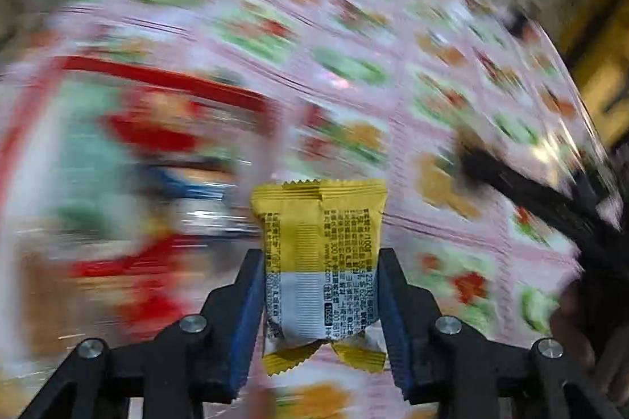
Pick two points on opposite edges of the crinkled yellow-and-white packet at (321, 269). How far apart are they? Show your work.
Actual span ≈ 5.8 cm
Edge pixels: (319, 181), (323, 343)
Span in pixels = √((323 − 319)² + (343 − 181)²) = 162 px
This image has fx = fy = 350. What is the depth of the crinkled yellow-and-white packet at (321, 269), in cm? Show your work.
Distance = focal length × actual span / span in pixels = 350 × 5.8 / 162 = 12.5 cm
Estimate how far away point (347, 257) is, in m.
0.117
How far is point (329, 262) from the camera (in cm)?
11.7
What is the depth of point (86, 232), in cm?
18.0
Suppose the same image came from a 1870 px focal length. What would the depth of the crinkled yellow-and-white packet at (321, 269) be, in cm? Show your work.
Distance = focal length × actual span / span in pixels = 1870 × 5.8 / 162 = 67.0 cm
